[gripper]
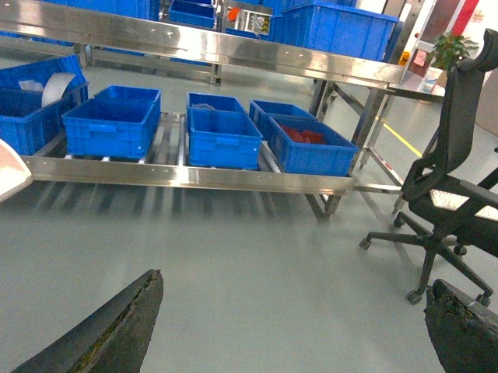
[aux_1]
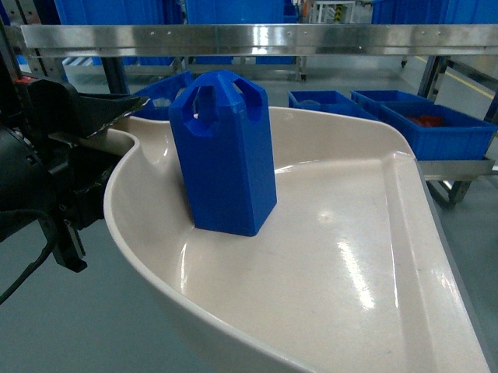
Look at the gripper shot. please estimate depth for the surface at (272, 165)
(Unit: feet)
Its depth is about 5.1ft.

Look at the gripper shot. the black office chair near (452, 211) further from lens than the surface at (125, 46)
Yes.

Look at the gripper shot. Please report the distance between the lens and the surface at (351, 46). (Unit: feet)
Approximately 4.0ft.

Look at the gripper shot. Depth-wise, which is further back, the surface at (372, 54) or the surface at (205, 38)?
Probably the surface at (372, 54).

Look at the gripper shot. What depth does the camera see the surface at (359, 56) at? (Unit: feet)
That's 4.1ft.

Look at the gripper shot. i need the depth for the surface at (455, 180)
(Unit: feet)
4.3ft from the camera.

